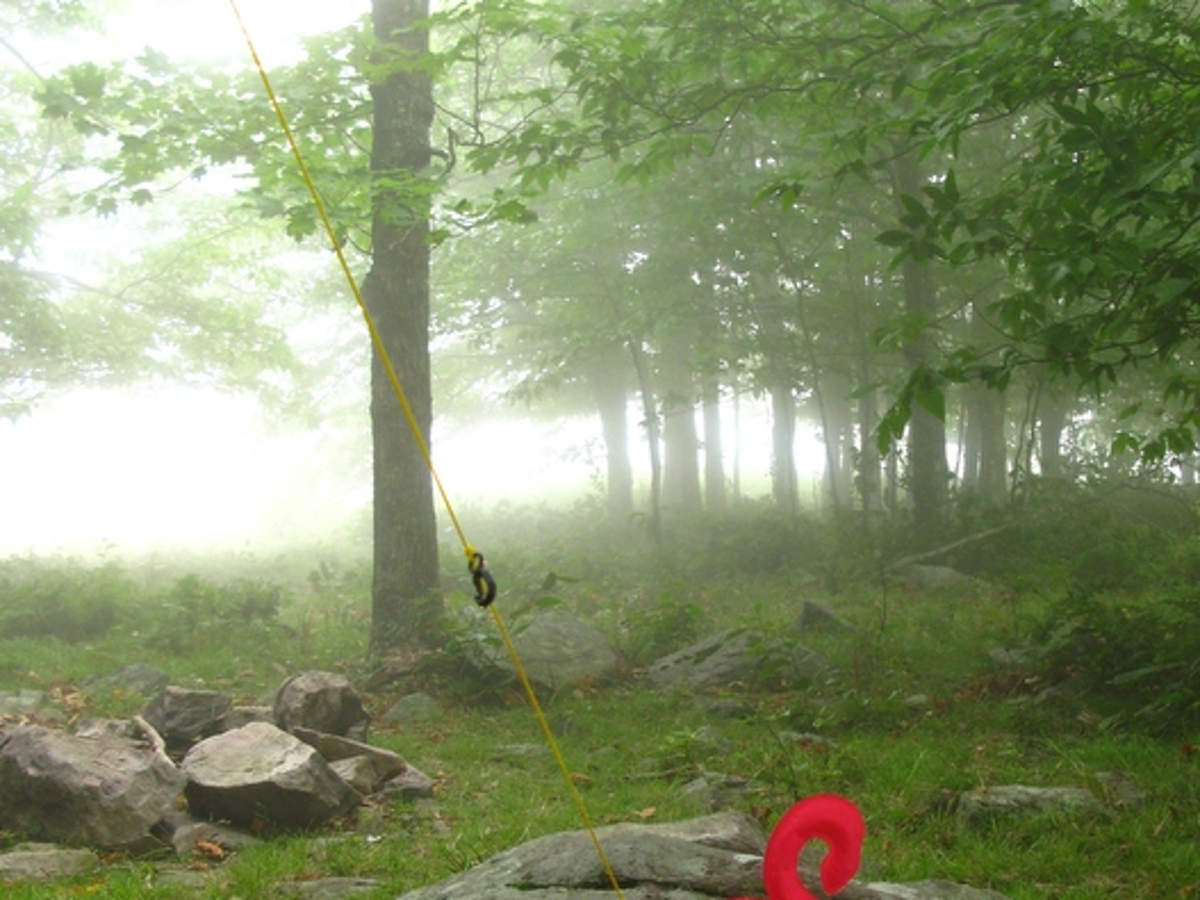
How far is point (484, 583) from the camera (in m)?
3.676
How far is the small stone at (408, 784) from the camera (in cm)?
684.4
